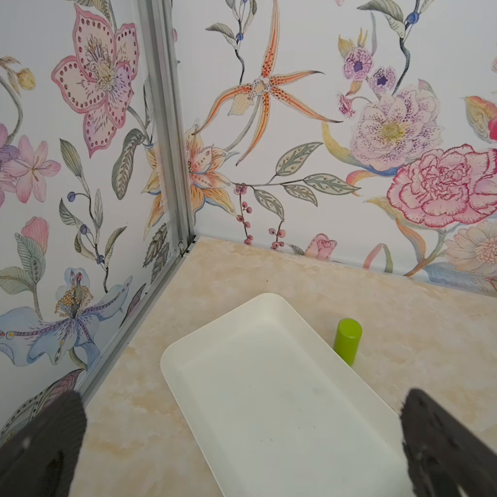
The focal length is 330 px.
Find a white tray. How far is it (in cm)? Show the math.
Position in the image: (295, 430)
Edges: (212, 471), (372, 391)
Size in pixels = sqrt((372 - 212)^2 + (471 - 391)^2) = 179 px
Real size ≈ 19.1 cm
Depth = focal length * real size / size in pixels = 330 * 19.1 / 179 = 35.2 cm
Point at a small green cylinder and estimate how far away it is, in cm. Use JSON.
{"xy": [350, 327], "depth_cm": 40.7}
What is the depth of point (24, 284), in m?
0.355
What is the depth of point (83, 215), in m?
0.420
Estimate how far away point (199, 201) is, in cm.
64.5
